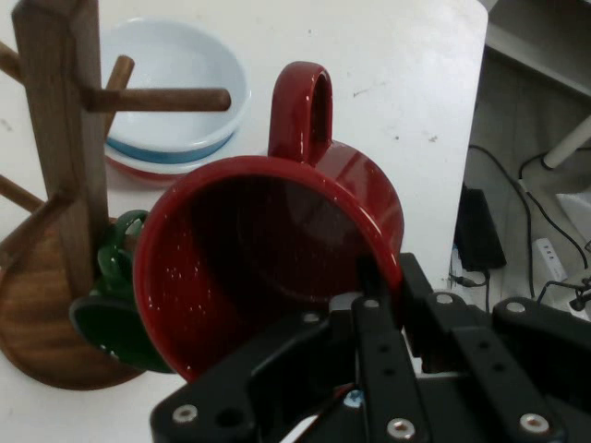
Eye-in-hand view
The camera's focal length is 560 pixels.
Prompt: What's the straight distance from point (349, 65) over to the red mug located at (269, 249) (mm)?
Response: Approximately 472 mm.

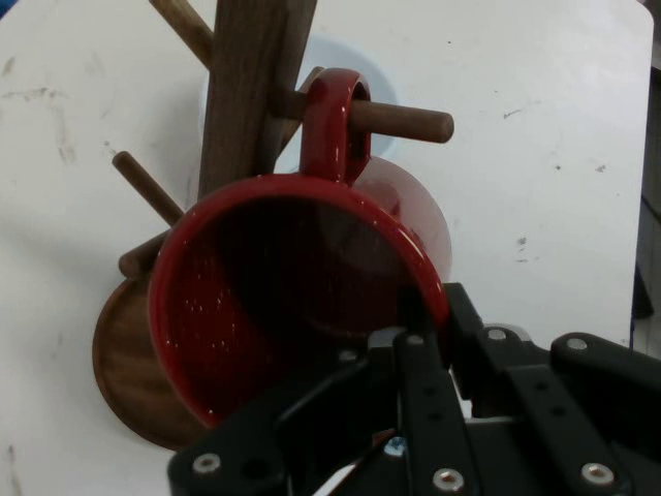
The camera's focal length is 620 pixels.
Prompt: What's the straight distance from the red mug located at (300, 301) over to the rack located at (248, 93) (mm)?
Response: Approximately 95 mm.

